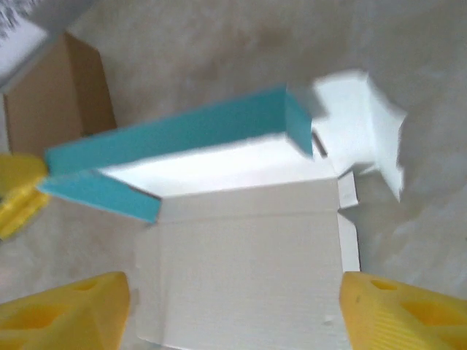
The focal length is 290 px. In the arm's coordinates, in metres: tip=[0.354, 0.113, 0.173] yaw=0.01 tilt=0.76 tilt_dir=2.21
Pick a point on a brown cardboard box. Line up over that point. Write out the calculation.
Brown cardboard box: pixel (59, 103)
Going straight down, the gripper lands at: (331, 245)
Offset right in the picture ≈ -0.299 m
Offset up in the picture ≈ 0.163 m
Picture right, in the arm's axes = (cos(yaw), sin(yaw)) = (cos(0.01), sin(0.01)) = (1.000, 0.010)
Picture up, in the arm's axes = (-sin(yaw), cos(yaw)) = (-0.010, 1.000)
Move = offset right × picture right + offset up × picture up = -0.299 × (1.000, 0.010) + 0.163 × (-0.010, 1.000) = (-0.301, 0.160) m
Target = tip + move = (0.354, 0.113) + (-0.301, 0.160) = (0.053, 0.273) m
Distance to move = √((-0.301)² + 0.160²) = 0.341 m
Already lined up (within 0.02 m)? 0.341 ≥ 0.02, so no
